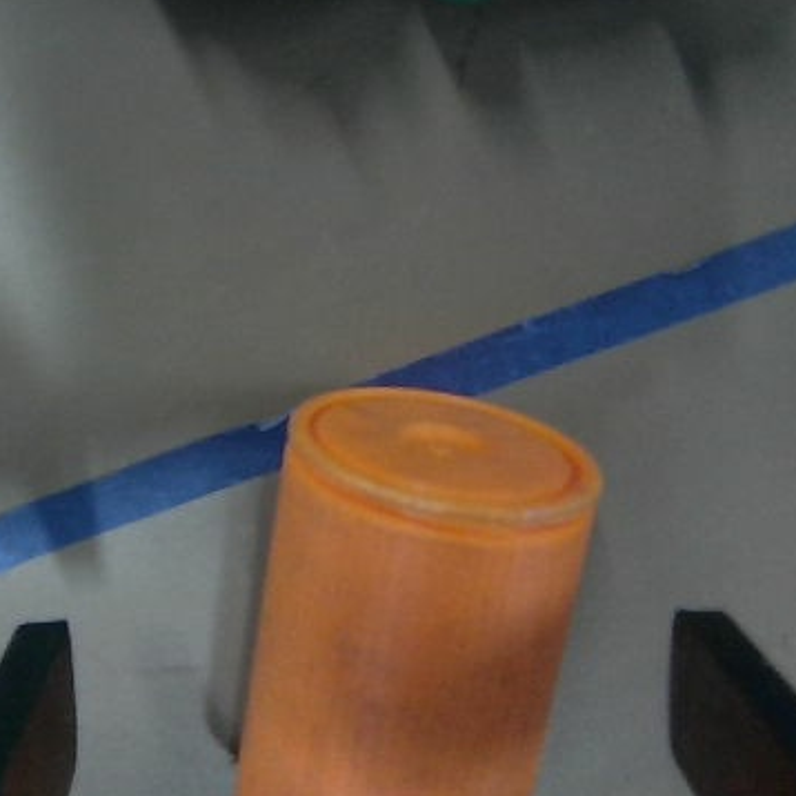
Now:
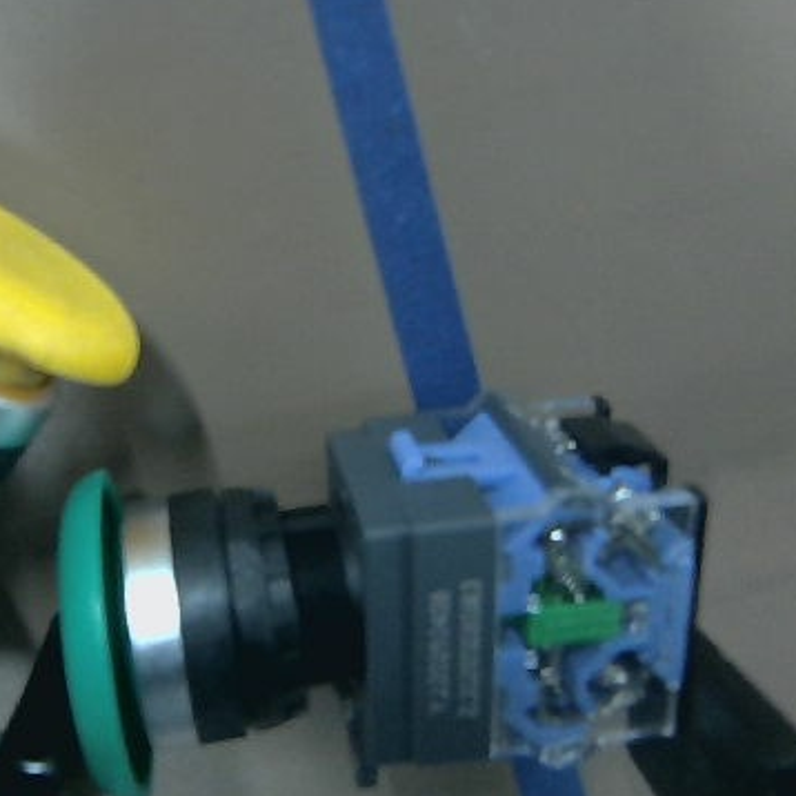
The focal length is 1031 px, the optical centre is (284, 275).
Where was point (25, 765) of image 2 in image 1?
on the gripper
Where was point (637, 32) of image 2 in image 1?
out of view
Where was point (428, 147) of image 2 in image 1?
out of view
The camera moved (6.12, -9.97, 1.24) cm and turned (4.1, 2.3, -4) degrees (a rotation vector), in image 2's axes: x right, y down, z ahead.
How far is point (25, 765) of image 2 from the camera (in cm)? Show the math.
In image 1: it moves with the camera, so can't triangulate
Depth: about 11.4 cm
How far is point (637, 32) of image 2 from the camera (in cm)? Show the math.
In image 1: out of view, so can't triangulate
Depth: about 14.4 cm
